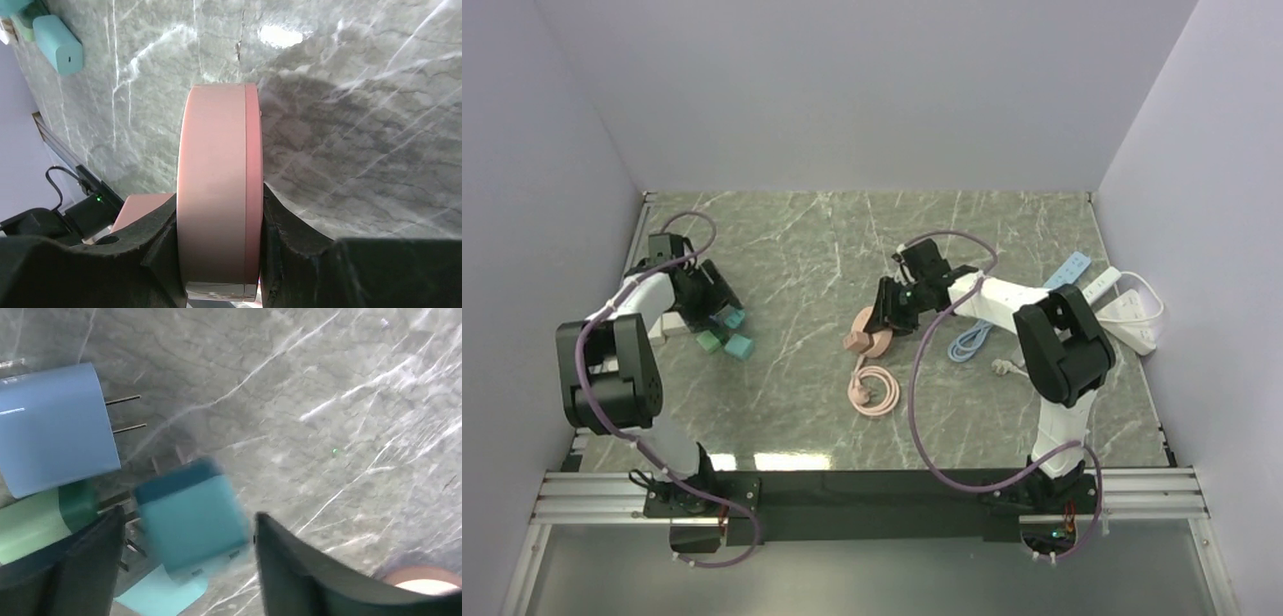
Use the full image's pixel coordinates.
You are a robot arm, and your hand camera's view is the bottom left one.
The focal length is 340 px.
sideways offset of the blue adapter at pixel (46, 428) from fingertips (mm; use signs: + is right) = -49
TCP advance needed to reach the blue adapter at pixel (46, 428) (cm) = 0.7
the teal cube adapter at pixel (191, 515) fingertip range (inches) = 0.6
